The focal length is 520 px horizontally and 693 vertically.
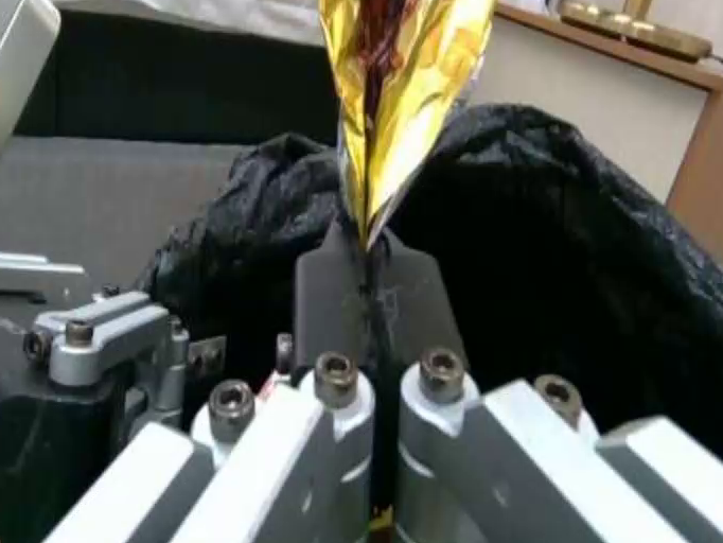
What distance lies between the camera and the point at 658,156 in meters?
0.736

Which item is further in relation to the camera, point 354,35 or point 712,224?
point 712,224

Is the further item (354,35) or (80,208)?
(80,208)

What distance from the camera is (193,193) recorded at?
0.780 meters

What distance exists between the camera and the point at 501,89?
91.6 cm

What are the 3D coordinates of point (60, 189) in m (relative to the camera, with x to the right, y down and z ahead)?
(-0.413, -0.084, 0.665)

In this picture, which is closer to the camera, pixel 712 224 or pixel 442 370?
pixel 442 370

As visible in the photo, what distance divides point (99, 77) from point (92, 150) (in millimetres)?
76

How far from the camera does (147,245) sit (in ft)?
2.502

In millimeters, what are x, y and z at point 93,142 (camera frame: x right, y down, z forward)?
(-380, -137, 691)

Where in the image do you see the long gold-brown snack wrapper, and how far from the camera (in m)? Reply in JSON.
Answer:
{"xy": [404, 17], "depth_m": 0.114}

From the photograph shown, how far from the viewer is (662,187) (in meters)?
0.734

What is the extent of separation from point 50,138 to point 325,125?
1.469 feet

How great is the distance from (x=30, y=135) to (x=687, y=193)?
894 mm

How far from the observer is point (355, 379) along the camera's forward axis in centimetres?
9.5

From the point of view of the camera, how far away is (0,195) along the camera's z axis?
62.1 centimetres

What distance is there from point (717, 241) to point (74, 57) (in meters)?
0.977

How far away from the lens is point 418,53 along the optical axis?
0.113 metres
